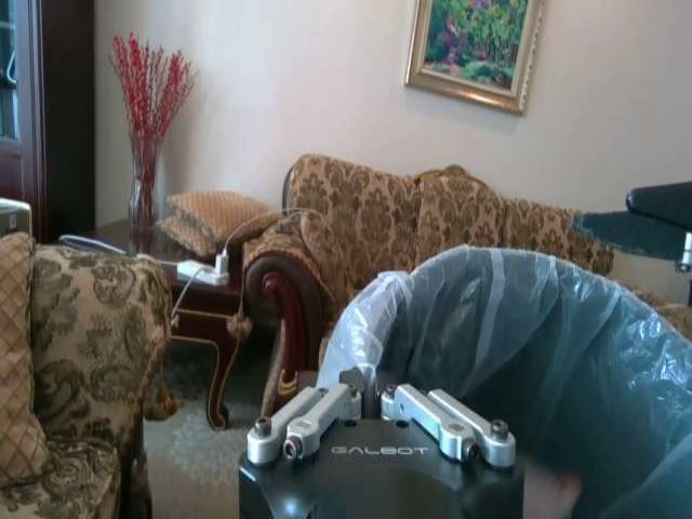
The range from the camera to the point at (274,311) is 1.4 m.
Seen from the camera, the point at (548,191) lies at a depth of 2.4 m.
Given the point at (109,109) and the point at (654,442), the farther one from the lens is the point at (109,109).
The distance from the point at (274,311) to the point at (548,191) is 2.0 m.
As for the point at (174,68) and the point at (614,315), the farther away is the point at (174,68).
